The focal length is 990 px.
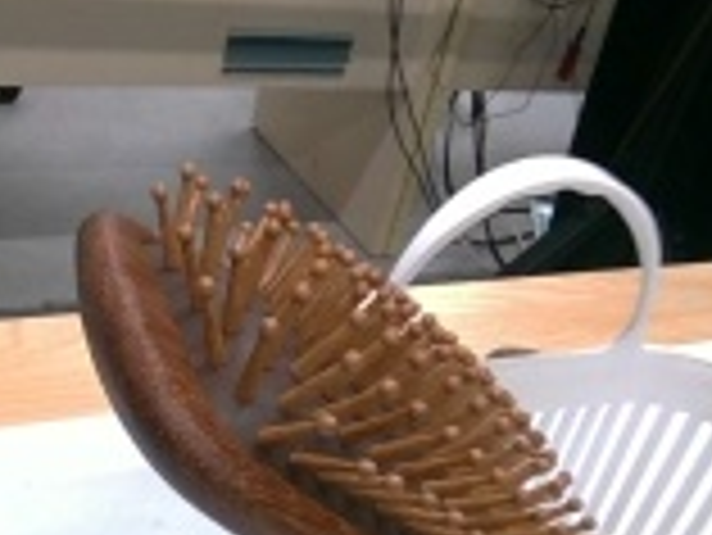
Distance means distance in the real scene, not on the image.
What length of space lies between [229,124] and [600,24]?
2.684 ft

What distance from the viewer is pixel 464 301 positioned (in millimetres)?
534

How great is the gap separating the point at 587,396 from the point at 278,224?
0.510 ft

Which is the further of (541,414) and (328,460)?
(541,414)

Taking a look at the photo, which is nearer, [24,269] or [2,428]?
[2,428]

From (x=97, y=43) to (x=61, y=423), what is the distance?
113.3 centimetres

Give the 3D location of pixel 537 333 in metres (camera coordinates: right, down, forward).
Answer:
(0.091, 0.035, 0.517)

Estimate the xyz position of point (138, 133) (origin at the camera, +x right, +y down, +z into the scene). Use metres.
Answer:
(-0.459, -0.278, 2.054)

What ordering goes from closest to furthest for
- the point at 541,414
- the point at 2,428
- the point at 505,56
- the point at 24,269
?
the point at 541,414 < the point at 2,428 < the point at 24,269 < the point at 505,56

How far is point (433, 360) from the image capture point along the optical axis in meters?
0.170

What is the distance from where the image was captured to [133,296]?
14.9 centimetres

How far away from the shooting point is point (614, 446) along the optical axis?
0.304 metres

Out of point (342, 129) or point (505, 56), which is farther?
point (342, 129)

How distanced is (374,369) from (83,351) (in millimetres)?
292

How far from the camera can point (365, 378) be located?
0.158 m

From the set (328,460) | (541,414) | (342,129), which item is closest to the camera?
(328,460)

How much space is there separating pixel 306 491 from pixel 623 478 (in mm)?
190

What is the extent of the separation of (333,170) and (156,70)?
53.5 centimetres

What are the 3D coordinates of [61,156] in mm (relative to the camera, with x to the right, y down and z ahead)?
(-575, -216, 1886)

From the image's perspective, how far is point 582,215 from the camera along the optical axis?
5.009ft

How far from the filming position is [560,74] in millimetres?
1794

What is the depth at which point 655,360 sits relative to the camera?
29.4 cm

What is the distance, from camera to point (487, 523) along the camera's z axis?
17.0 centimetres
